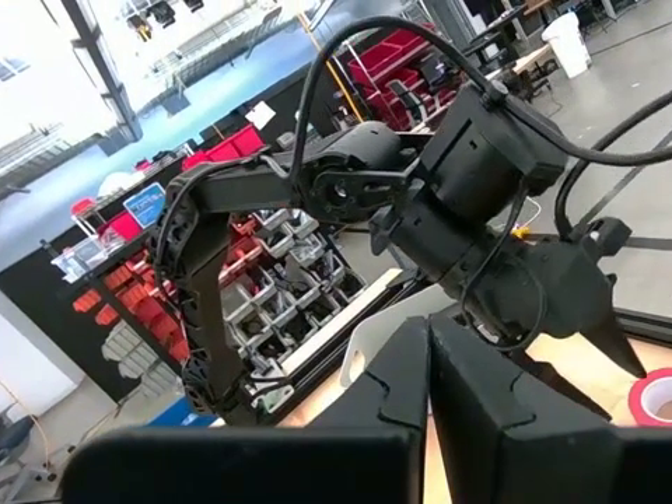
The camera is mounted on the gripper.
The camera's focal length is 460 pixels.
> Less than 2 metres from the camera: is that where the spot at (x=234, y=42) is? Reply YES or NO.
NO.
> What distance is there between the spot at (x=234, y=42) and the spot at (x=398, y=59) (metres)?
Around 1.82 metres.
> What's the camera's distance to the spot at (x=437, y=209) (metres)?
Around 0.31 metres.
